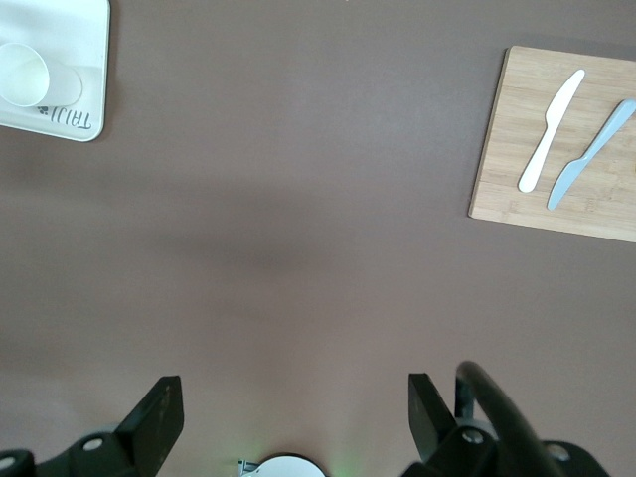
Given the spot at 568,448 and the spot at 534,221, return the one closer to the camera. The spot at 568,448.
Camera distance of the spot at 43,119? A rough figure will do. 58 cm.
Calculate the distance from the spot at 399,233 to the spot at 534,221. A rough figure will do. 20 cm.
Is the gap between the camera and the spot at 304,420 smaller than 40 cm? No.
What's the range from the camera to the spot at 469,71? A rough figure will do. 53 cm.
